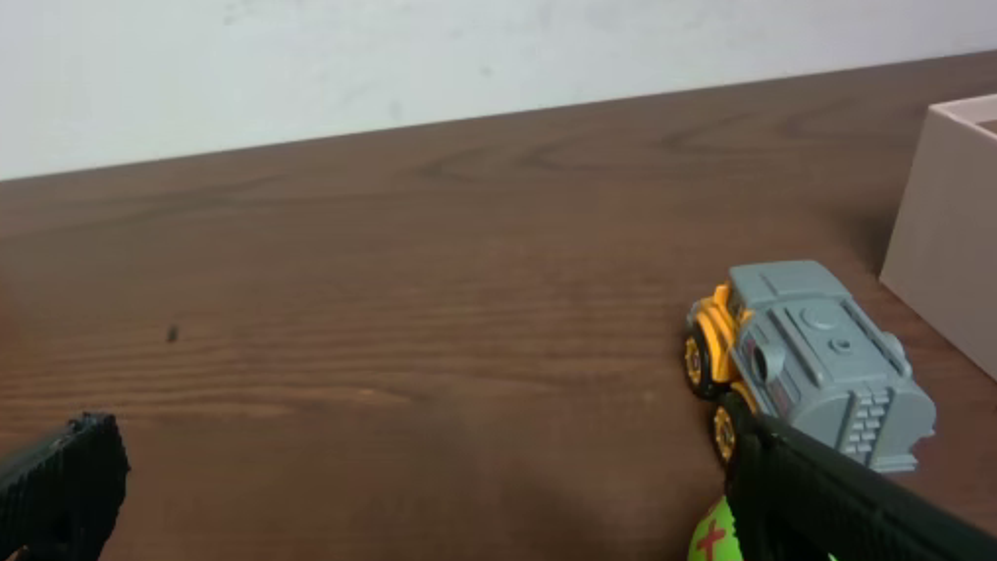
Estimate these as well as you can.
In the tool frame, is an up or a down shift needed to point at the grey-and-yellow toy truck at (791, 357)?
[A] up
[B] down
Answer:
[B]
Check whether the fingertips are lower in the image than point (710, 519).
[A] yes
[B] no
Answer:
[B]
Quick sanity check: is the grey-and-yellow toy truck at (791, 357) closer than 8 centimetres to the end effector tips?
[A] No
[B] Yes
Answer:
[A]
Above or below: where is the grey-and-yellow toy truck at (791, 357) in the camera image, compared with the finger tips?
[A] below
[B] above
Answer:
[B]
